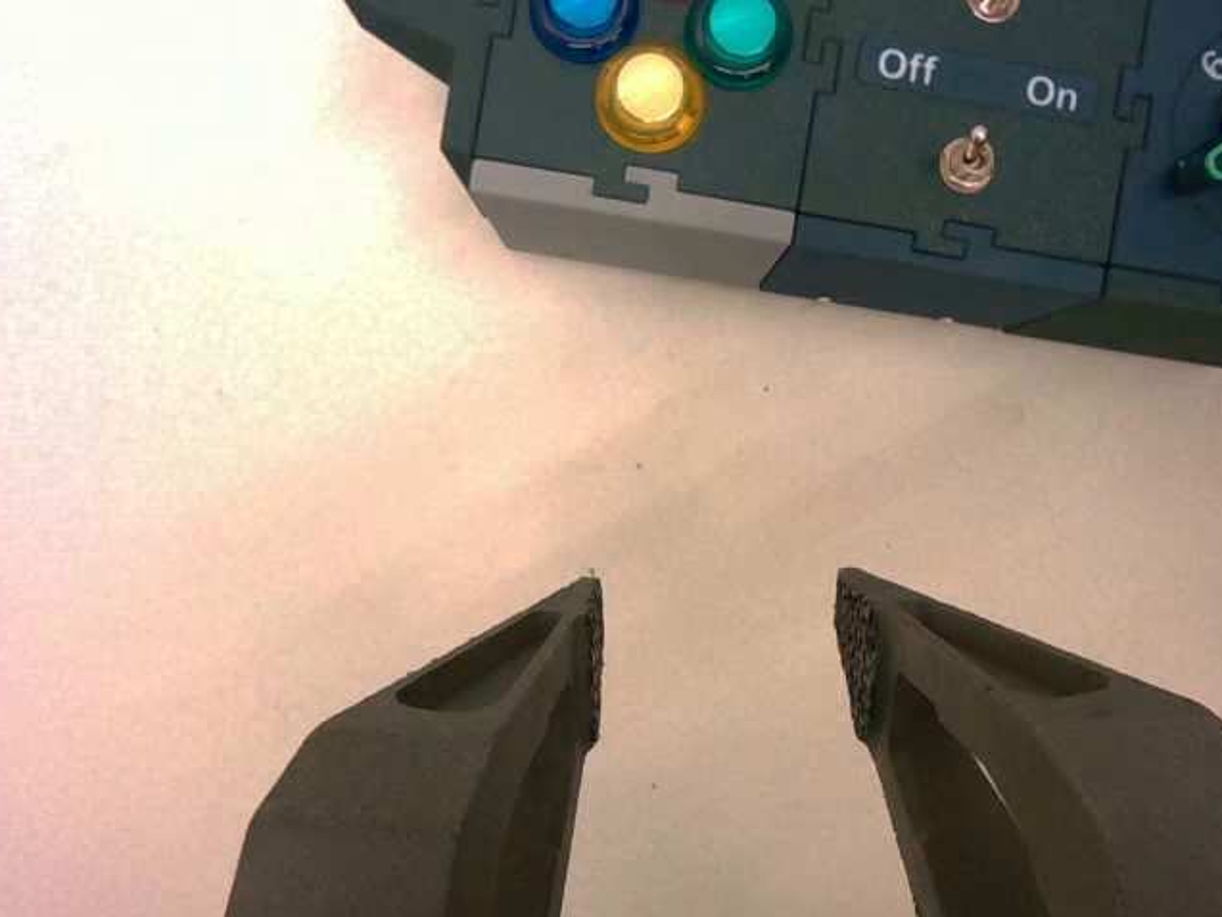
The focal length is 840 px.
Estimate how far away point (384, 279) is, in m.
0.337
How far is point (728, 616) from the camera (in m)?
0.347
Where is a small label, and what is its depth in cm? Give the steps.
Location: (1054, 94)
Edges: (861, 58), (1098, 102)
Span in pixels = sqrt((1098 - 861)^2 + (102 - 58)^2) = 241 px
True span: about 7.6 cm
Distance from the camera = focal length * true span / span in pixels = 840 * 7.6 / 241 = 26.5 cm
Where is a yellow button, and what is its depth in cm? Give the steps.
Location: (647, 91)
Edges: (597, 98), (703, 98)
Span in pixels = 703 - 597 = 106 px
True span: about 3.2 cm
Distance from the camera = focal length * true span / span in pixels = 840 * 3.2 / 106 = 25.4 cm
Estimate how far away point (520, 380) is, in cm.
34.1
